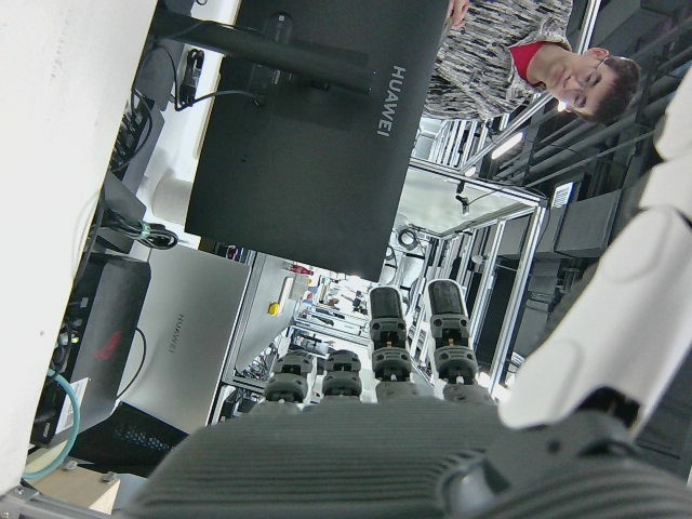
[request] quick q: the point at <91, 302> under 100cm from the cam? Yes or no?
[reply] Yes.
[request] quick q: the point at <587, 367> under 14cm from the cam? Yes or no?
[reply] Yes.
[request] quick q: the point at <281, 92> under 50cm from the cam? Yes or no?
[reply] No.
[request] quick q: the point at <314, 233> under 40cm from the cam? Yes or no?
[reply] No.
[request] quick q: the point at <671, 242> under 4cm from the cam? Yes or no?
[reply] No.
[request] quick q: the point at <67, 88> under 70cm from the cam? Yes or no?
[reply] Yes.
